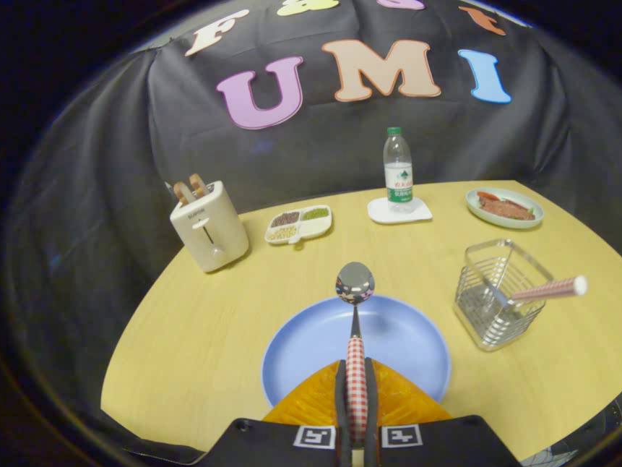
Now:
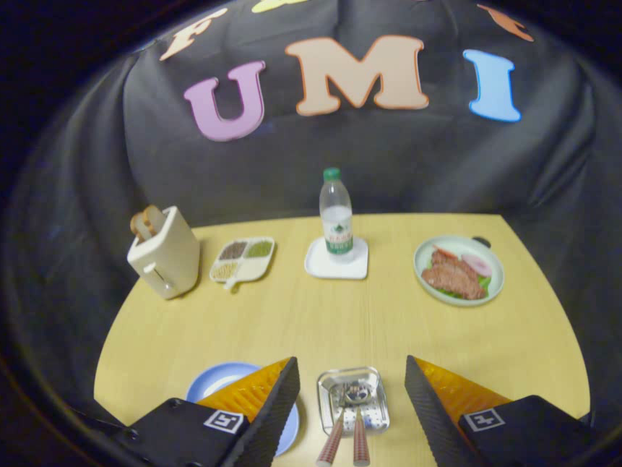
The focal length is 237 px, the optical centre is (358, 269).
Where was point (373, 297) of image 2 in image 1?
[446, 233]
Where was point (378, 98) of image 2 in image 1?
[401, 88]
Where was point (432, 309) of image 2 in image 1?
[500, 236]
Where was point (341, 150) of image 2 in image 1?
[374, 132]
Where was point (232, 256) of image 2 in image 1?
[286, 222]
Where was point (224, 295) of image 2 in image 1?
[286, 254]
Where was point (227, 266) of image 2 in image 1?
[283, 229]
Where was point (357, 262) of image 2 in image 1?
[420, 208]
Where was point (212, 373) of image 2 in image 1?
[298, 317]
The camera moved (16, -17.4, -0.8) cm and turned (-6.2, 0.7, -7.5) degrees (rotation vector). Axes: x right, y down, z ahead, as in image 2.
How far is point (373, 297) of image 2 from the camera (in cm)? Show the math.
In image 1: (446, 233)
Lens distortion: too large to triangulate
Depth by eye ≈ 46.0 cm
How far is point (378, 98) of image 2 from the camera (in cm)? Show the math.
In image 1: (401, 88)
Lens distortion: too large to triangulate
Depth by eye ≈ 44.5 cm
